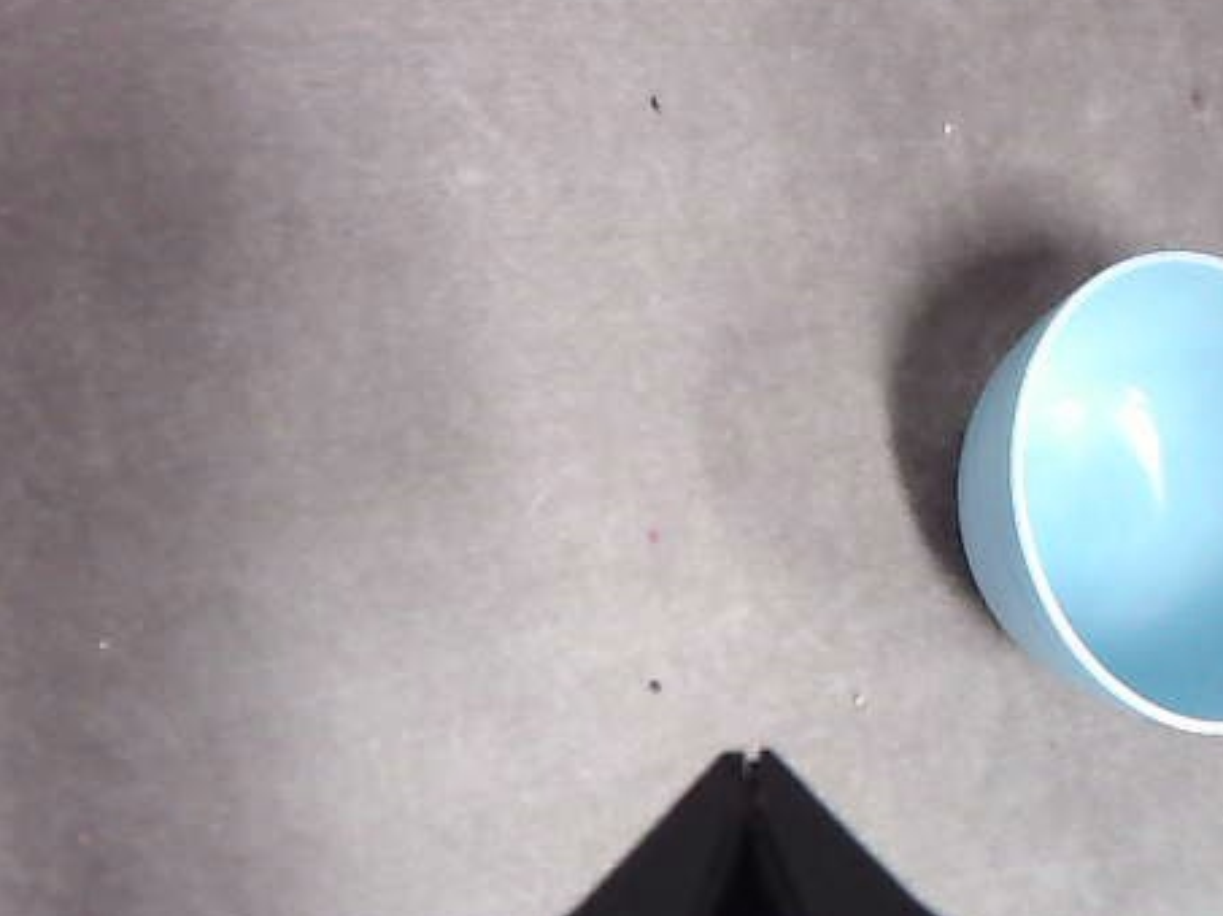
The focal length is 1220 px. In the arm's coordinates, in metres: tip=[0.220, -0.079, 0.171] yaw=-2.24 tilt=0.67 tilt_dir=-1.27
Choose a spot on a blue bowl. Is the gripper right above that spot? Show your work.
Blue bowl: at (1173, 487)
Where the gripper would land: (449, 802)
Offset right in the image ≈ 0.208 m
Offset up in the image ≈ 0.088 m
Image right, in the arm's axes = (cos(yaw), sin(yaw)) = (cos(-2.24), sin(-2.24)) = (-0.620, -0.784)
Image up, in the arm's axes = (-sin(yaw), cos(yaw)) = (0.784, -0.620)
Move = offset right * image right + offset up * image up = 0.208 * (-0.620, -0.784) + 0.088 * (0.784, -0.620) = (-0.060, -0.218) m
Target = tip + move = (0.220, -0.079) + (-0.060, -0.218) = (0.160, -0.297) m
Length of the move = sqrt((-0.060)^2 + (-0.218)^2) = 0.226 m
Lined up (within 0.02 m)? 0.226 >= 0.02, so no
